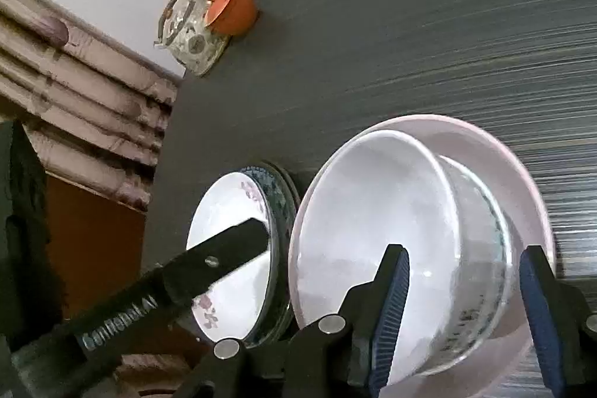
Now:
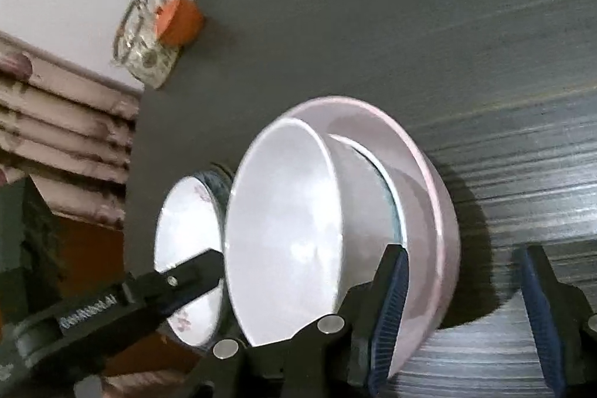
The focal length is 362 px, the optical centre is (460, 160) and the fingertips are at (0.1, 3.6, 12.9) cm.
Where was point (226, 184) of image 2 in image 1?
[278, 184]
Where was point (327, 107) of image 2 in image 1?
[423, 123]
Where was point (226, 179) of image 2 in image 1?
[280, 179]
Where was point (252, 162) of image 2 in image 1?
[331, 168]
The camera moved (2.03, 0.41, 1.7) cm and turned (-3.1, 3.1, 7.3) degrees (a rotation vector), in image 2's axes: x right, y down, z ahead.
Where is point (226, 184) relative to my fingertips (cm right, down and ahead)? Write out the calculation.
Match in image 1: (278, 184)
Lens distortion: too large to triangulate
Estimated depth: about 27.1 cm
Right of the camera: about -20.8 cm
Down from the camera: about 2.1 cm
Offset = (right, down, depth) - fingertips = (-20.8, 2.1, 27.1) - (0.1, 3.6, 12.9) = (-20.9, -1.5, 14.2) cm
Is that point where the fingertips would close? no
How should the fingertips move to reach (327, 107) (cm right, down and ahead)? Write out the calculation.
Match in image 1: (423, 123)
Lens distortion: too large to triangulate
Estimated depth: about 15.1 cm
Right of the camera: about -5.9 cm
Down from the camera: about -2.3 cm
Offset = (right, down, depth) - fingertips = (-5.9, -2.3, 15.1) - (0.1, 3.6, 12.9) = (-6.0, -5.9, 2.2) cm
Is that point where the fingertips would close? no
